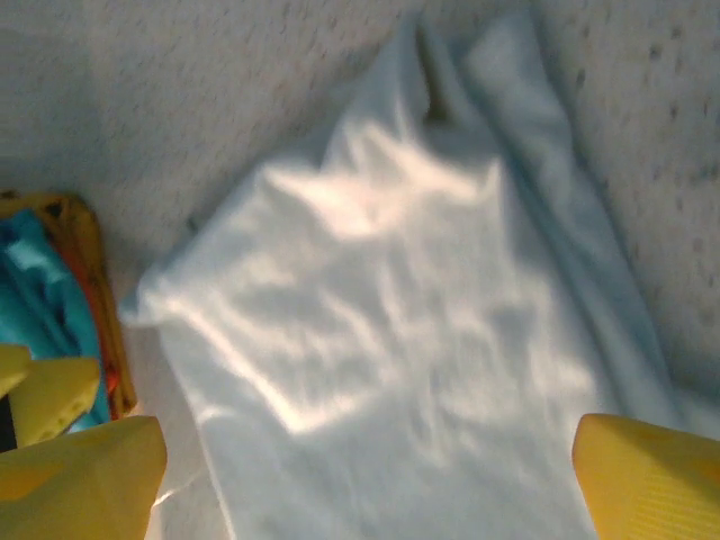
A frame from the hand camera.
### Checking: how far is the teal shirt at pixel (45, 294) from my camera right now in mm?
around 346 millimetres

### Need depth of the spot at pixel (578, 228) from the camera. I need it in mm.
around 150 millimetres

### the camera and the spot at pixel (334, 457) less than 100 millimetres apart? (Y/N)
N

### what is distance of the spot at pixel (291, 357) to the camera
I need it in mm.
around 205 millimetres

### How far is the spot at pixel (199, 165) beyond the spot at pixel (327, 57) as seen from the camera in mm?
around 72 millimetres

